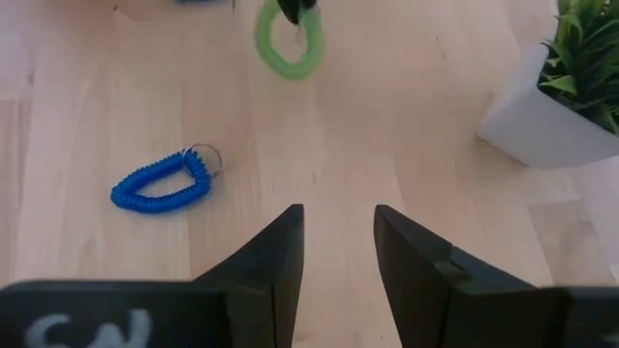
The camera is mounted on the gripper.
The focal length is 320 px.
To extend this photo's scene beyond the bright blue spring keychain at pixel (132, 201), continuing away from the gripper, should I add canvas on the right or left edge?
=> left
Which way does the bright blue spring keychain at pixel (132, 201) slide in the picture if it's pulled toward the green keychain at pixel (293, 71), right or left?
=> right
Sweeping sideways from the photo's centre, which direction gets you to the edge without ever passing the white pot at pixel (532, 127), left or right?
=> left
